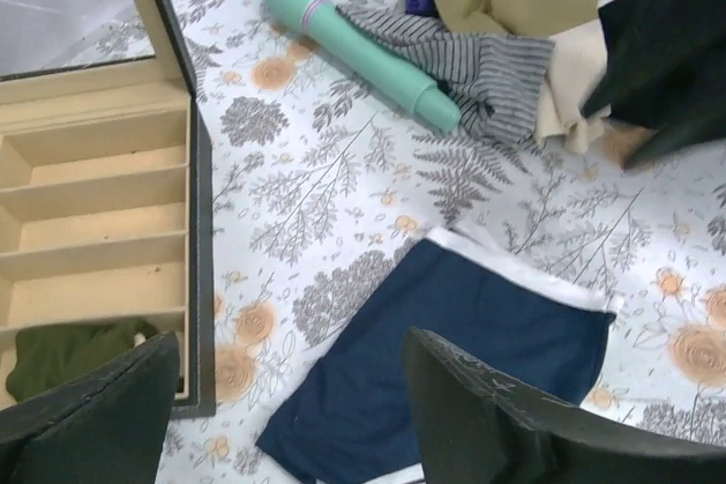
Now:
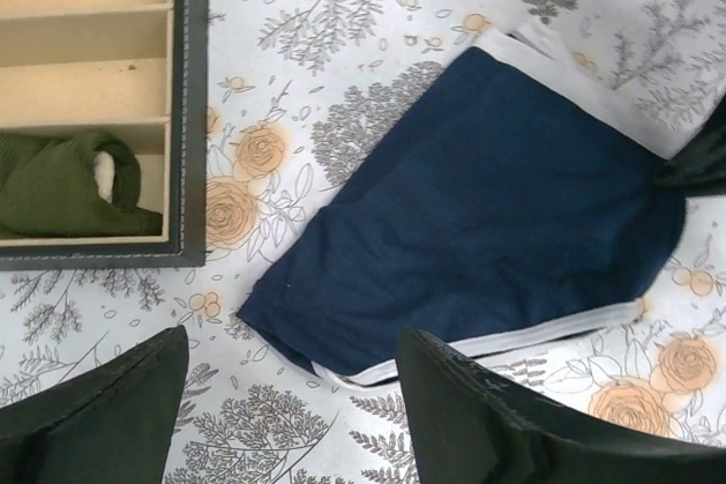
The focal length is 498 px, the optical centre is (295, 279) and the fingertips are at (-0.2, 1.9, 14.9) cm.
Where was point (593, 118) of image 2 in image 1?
[517, 284]
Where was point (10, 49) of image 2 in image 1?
[70, 263]
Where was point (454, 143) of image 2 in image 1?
[416, 307]
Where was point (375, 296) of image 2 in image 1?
[363, 425]
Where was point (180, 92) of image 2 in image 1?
[194, 285]
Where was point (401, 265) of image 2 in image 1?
[381, 400]
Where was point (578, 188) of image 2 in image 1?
[515, 336]
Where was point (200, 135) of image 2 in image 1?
[209, 315]
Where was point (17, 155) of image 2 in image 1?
[78, 341]
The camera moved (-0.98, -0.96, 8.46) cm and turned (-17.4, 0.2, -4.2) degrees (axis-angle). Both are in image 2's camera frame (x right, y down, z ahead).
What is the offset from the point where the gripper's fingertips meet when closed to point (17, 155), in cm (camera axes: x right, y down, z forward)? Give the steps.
Match in image 1: (78, 341)
Lens distortion: small
With the camera's turn undone = (78, 341) rotated by (17.4, -0.2, 4.2) degrees = (75, 172)
Parallax in x = 75 − 17 = 58 px
Pixels from centre = 75 − 295 = -220 px
Depth = (focal length × move right − pixels from centre × move ahead) ÷ parallax = (498 × (-0.98) − (-220) × 8.46) ÷ 58 = (-488.04 − (-1861.2)) ÷ 58 = 1373.16 ÷ 58 = 23.7 cm
Right of the camera = (x − centre x) × depth ÷ focal length = (17 − 295) × 23.7 ÷ 498 = -13.2 cm
Down from the camera = (y − centre y) × depth ÷ focal length = (155 − 279) × 23.7 ÷ 498 = -5.9 cm
Offset = (right, down, depth) − fingertips = (-13.2, -5.9, 23.7) − (-0.2, 1.9, 14.9) = (-13.0, -7.8, 8.8) cm
Between the fingers? no
